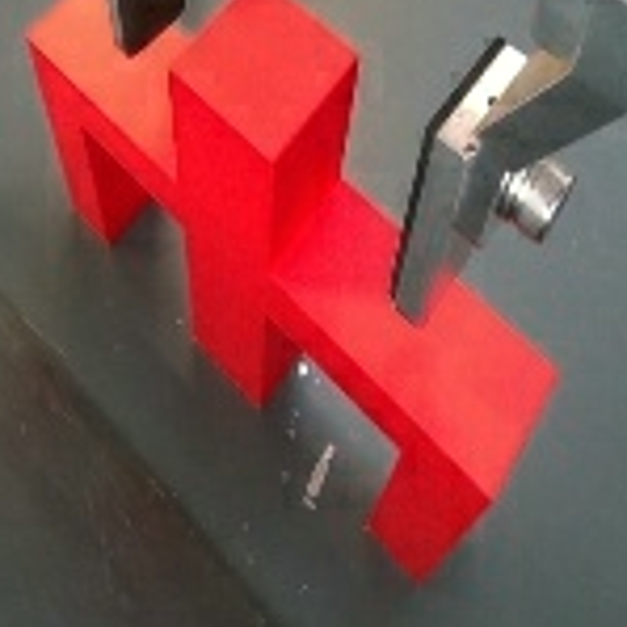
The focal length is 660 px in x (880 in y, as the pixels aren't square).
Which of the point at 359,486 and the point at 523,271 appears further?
the point at 523,271

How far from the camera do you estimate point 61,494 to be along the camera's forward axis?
17.1 cm

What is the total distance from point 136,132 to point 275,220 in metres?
0.050

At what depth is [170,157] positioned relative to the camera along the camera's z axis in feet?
0.554

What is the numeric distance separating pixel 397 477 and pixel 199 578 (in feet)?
0.188

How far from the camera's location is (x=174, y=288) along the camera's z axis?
0.232m

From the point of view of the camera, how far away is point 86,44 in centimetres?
18.1

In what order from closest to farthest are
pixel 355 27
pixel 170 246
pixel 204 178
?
pixel 204 178
pixel 170 246
pixel 355 27

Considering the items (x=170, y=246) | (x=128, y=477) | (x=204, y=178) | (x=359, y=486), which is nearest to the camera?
(x=204, y=178)

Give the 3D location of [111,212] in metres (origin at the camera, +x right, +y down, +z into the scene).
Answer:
(-0.072, -0.027, 0.226)

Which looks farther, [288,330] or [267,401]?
[267,401]

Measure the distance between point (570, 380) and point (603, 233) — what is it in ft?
0.165

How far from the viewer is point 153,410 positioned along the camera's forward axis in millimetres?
215

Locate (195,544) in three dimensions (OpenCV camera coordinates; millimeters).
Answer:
(-34, 50, 189)

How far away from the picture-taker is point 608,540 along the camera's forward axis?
0.215 metres

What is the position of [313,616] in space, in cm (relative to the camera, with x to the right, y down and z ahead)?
(-0.1, 6.7, 19.8)

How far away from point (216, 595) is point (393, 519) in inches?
2.04

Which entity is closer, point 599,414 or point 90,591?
point 90,591

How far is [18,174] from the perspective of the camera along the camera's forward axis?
243 millimetres

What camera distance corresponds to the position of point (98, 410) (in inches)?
8.37

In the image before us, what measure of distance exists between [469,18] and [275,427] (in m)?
0.165

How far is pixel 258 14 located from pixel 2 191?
0.475 ft

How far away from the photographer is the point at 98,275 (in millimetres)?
231
